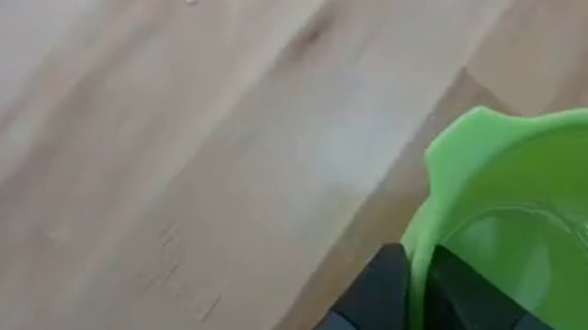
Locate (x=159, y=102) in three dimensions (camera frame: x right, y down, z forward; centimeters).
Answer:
(-3.3, -1.6, 14.0)

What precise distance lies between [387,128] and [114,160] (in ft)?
0.236

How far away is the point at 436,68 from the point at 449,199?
2.91 inches

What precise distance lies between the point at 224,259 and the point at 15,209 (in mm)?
49

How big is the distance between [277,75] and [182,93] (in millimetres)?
25

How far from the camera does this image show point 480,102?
154 mm

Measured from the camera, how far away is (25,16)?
0.452ft

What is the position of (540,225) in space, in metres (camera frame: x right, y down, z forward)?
(0.063, 0.016, 0.127)

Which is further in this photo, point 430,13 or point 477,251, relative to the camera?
point 430,13

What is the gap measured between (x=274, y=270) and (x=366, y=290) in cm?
5.9

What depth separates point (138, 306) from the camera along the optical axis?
0.131 m

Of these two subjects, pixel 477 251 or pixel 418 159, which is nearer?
pixel 477 251

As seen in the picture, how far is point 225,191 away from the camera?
5.46 inches

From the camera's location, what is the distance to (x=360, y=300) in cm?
7.7

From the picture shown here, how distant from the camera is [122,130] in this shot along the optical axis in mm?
137

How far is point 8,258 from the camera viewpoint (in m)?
0.129

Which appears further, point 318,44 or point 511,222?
point 318,44

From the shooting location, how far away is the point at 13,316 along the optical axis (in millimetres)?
127

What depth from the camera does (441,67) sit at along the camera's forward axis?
15.4cm

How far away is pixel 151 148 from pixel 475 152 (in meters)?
0.082

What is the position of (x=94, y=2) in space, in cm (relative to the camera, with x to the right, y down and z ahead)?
(-4.9, -4.1, 14.1)
